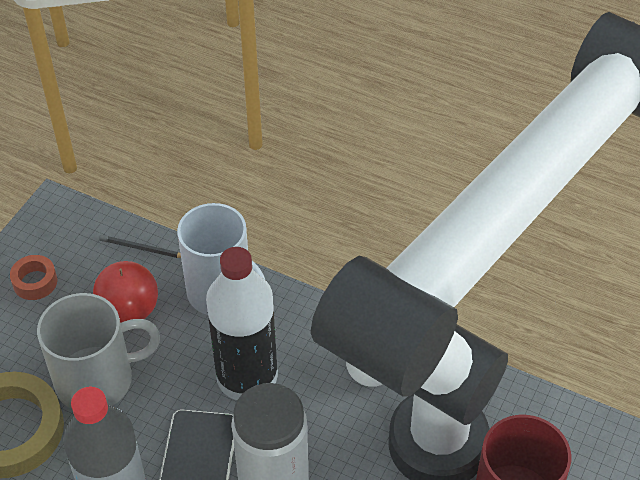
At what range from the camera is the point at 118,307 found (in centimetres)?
132.1

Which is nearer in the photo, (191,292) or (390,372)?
(390,372)

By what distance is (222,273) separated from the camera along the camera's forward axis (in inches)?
46.13

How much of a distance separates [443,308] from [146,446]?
0.48 metres

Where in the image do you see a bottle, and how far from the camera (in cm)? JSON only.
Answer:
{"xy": [241, 325], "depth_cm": 119.5}

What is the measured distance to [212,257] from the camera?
129.0 cm

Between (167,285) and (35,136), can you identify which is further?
(35,136)

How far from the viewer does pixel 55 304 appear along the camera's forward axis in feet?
4.14

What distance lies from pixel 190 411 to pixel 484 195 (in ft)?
1.47

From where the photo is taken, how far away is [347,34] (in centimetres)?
276.6

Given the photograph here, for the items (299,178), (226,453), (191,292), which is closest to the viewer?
(226,453)

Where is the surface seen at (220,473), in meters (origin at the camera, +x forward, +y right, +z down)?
(1.241, -0.100, 0.234)

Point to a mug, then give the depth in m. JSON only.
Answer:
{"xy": [85, 336], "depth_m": 1.325}

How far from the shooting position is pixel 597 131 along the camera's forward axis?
1.08 meters

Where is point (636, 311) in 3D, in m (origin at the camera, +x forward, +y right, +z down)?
(2.288, 0.584, 0.132)

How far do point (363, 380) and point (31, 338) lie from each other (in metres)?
0.37

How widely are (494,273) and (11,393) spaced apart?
1.24 m

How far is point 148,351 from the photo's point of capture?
1304mm

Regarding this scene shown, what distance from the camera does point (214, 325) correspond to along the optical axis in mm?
1215
